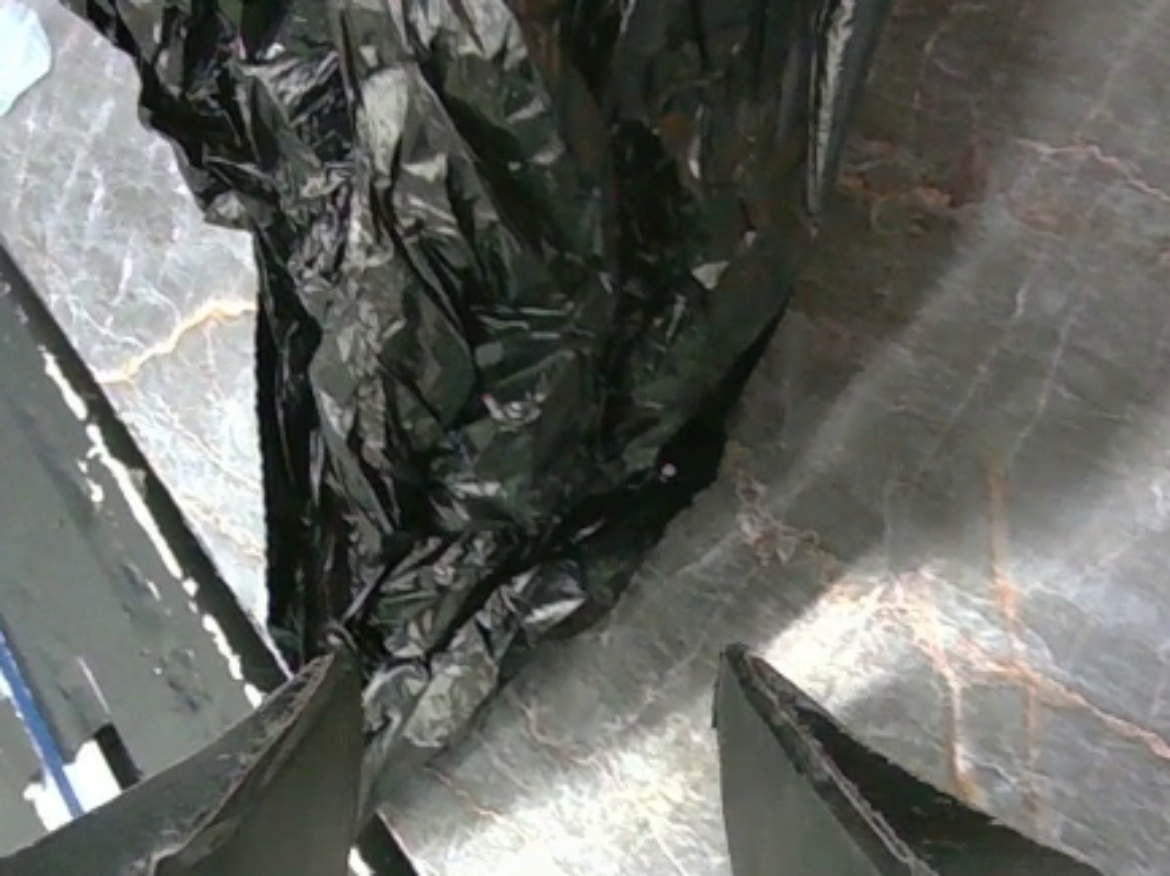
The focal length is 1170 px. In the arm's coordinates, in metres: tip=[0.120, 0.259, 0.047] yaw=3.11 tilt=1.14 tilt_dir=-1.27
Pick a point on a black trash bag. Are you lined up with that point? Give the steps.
Black trash bag: pixel (502, 98)
Where the gripper would land if lowered vertically: (690, 686)
Offset right in the picture ≈ 0.023 m, ignoring height (the point only appears left of the landing spot because of the viewpoint)
Offset up in the picture ≈ 0.055 m
Picture right, in the arm's axes = (cos(yaw), sin(yaw)) = (cos(3.11), sin(3.11)) = (-1.000, 0.032)
Picture up, in the arm's axes = (-sin(yaw), cos(yaw)) = (-0.032, -1.000)
Move = offset right × picture right + offset up × picture up = 0.023 × (-1.000, 0.032) + 0.055 × (-0.032, -1.000) = (-0.025, -0.054) m
New position = tip + move = (0.120, 0.259) + (-0.025, -0.054) = (0.095, 0.205) m
Distance to move = √((-0.025)² + (-0.054)²) = 0.060 m
Lined up (within 0.02 m)? 0.060 ≥ 0.02, so no
